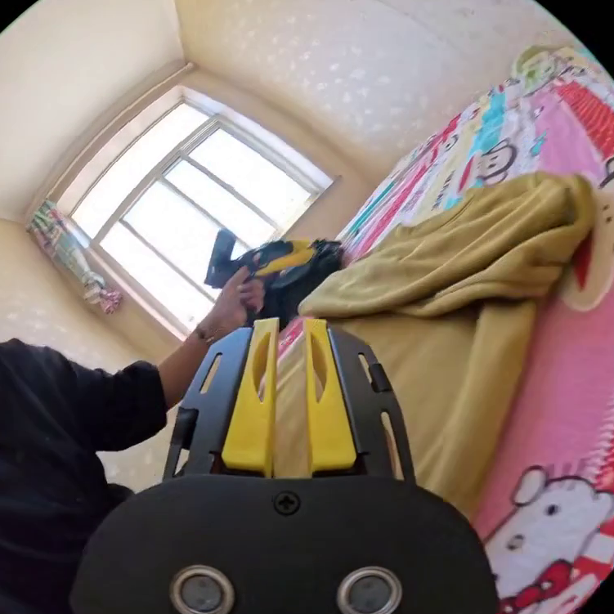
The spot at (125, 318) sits 6.3 feet from the camera.
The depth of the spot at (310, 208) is 7.2 feet.
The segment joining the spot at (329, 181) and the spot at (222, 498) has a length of 8.5 feet.
